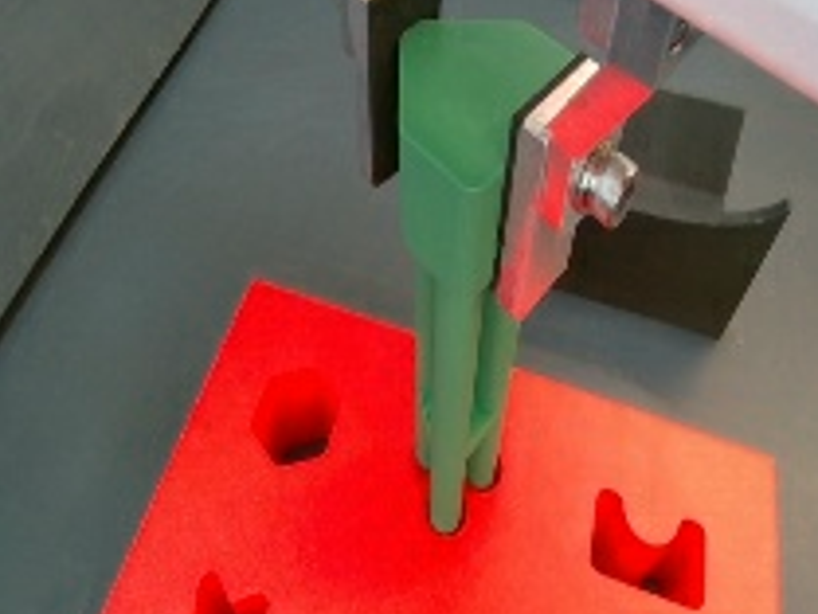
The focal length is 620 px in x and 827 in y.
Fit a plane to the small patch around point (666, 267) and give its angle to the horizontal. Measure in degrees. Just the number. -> 89
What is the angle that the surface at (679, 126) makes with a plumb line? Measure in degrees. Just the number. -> 32
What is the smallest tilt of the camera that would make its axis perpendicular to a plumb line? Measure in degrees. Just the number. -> 52
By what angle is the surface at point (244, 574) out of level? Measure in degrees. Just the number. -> 1
